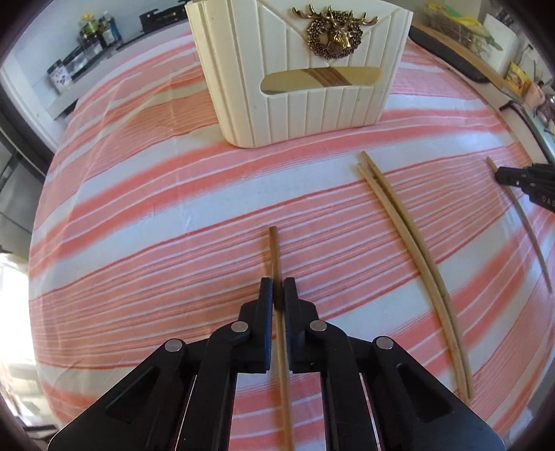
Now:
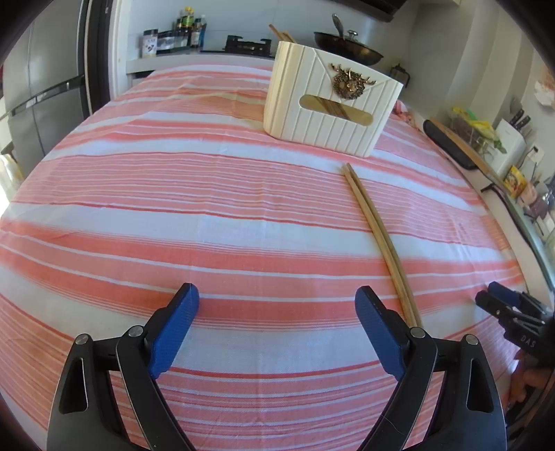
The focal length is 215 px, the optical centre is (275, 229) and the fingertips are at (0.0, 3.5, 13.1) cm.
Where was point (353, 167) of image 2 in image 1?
[371, 155]
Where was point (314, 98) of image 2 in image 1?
[283, 74]
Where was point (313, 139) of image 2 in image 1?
[301, 128]
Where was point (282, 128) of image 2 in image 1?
[251, 134]
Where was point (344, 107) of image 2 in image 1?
[337, 69]
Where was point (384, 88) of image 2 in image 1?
[391, 24]
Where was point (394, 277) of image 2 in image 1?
[444, 325]
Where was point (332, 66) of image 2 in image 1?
[296, 11]
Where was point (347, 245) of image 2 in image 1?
[395, 316]
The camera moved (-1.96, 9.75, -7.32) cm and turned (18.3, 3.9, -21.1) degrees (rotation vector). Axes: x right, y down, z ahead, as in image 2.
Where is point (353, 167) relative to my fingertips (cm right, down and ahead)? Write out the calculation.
In image 1: (371, 155)
Lens distortion: noticeable, but triangulation still works here
Corrected for the turn = (371, 155) rotated by (-18.3, -3.9, 21.1) degrees = (358, 260)
Shift in y = 260 - 167 = 93 px
Pixels from centre = 260 - 229 = 31 px
Depth = (focal length × move down - pixels from centre × move ahead) / shift = (215 × 9.75 - 31 × (-7.32)) / 93 = (2096.25 - (-226.92)) / 93 = 2323.17 / 93 = 25.0 cm
Right of the camera ≈ 9.9 cm
Down from the camera ≈ -7.9 cm
Offset = (right, down, depth) - fingertips = (9.9, -7.9, 25.0) - (0.0, 3.5, 13.1) = (9.9, -11.4, 11.9) cm
Would the fingertips close on that exact spot? no
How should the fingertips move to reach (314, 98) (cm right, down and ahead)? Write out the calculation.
In image 1: (283, 74)
Lens distortion: too large to triangulate
Depth by eye ≈ 21.1 cm
Right of the camera ≈ 4.5 cm
Down from the camera ≈ -15.2 cm
Offset = (right, down, depth) - fingertips = (4.5, -15.2, 21.1) - (0.0, 3.5, 13.1) = (4.5, -18.7, 8.0) cm
Would the fingertips close on that exact spot? no
